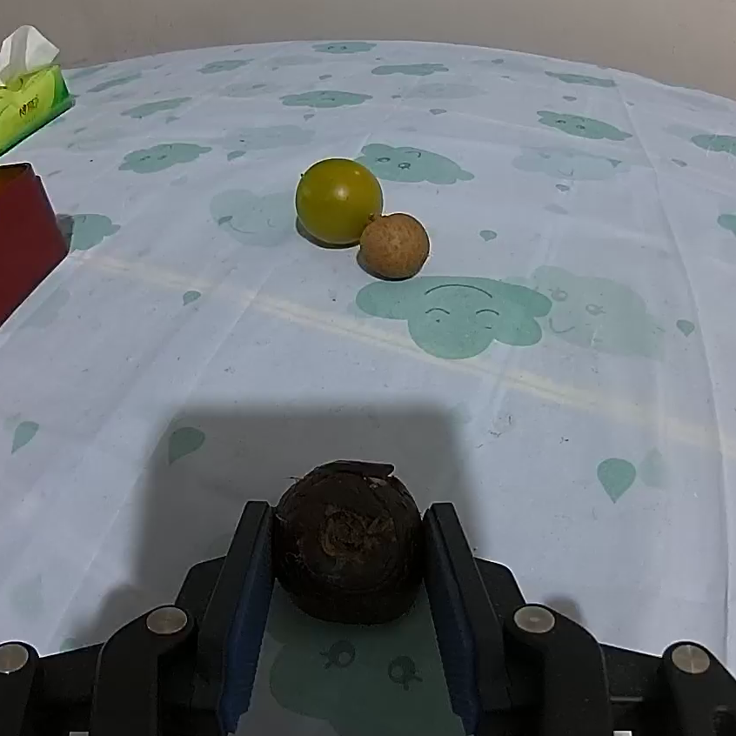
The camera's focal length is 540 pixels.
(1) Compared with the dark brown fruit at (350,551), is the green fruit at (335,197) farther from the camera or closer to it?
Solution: Farther.
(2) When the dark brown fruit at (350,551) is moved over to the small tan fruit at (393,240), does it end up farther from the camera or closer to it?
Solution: Farther.
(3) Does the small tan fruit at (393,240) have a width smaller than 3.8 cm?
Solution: Yes.
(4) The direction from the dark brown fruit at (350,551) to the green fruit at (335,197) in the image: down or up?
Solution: Up.
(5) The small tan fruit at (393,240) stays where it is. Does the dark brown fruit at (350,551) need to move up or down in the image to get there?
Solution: Up.
